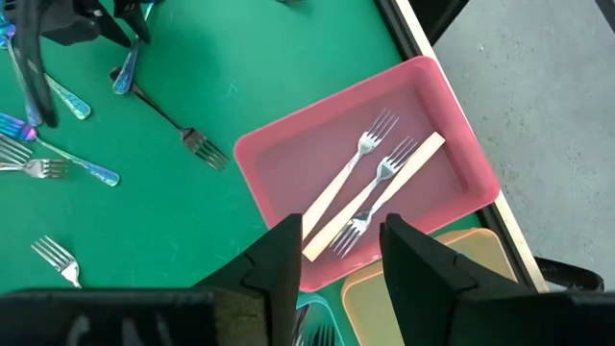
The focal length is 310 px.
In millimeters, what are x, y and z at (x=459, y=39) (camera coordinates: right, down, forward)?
(639, -584, 1336)

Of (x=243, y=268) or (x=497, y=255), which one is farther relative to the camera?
(x=497, y=255)

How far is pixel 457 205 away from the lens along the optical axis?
388mm

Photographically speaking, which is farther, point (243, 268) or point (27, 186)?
point (27, 186)

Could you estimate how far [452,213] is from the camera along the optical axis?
369 millimetres

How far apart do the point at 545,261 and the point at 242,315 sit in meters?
0.545

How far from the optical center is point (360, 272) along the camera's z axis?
351 mm

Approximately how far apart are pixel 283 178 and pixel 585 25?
1.692 meters

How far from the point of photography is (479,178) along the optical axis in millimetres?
365

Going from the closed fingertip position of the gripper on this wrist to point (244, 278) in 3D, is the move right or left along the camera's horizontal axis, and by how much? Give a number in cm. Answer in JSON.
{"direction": "left", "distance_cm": 2.4}

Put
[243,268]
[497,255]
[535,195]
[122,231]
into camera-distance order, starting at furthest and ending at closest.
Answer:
1. [535,195]
2. [122,231]
3. [497,255]
4. [243,268]

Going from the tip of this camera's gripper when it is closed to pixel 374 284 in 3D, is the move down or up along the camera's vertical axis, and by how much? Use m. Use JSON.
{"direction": "down", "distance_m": 0.121}

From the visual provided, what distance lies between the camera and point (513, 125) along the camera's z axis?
130.1 cm

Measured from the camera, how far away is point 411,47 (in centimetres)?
41.2

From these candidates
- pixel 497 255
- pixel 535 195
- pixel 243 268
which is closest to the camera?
pixel 243 268

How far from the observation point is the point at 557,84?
1323 mm

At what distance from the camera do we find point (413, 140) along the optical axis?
16.19 inches

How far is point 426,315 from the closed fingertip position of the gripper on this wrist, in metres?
0.044

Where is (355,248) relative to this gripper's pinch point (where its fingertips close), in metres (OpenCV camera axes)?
(0.044, 0.075, 0.287)

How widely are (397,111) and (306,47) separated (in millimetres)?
152

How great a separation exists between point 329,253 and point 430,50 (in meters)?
0.306

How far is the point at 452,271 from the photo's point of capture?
65 millimetres

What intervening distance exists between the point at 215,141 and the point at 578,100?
1.582 metres

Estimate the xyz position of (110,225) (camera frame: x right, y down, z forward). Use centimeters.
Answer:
(-25.9, 6.5, 39.8)

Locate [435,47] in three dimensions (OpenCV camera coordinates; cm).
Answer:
(53.1, -54.7, 132.9)

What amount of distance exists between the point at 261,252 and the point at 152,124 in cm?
40.1

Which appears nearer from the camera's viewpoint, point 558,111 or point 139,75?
point 139,75
